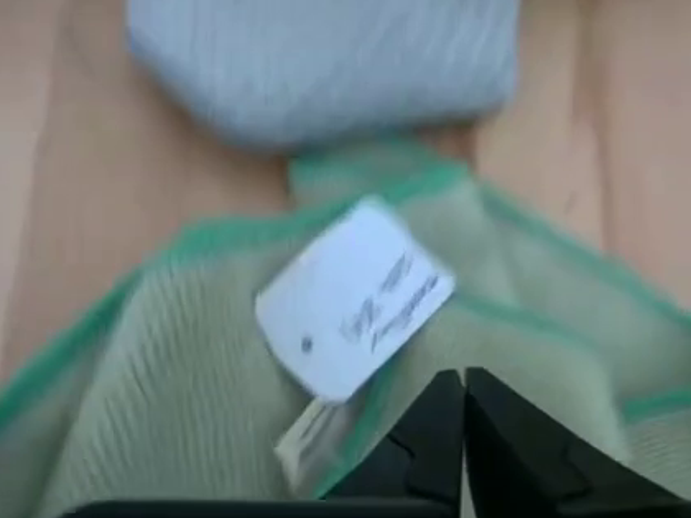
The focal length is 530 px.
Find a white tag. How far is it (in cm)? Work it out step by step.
Position in the image: (356, 295)
Endpoints: (285, 365), (412, 238)
Span in the image = √((412 - 285)² + (365 - 238)²) = 180 px
Physical span ≈ 4.8 cm
Depth = focal length · physical span / span in the image = 530 · 4.8 / 180 = 14.1 cm
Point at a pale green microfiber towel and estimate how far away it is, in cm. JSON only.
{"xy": [147, 411], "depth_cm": 12.4}
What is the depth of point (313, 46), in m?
0.154
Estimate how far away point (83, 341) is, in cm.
12.9
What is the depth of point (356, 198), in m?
0.159
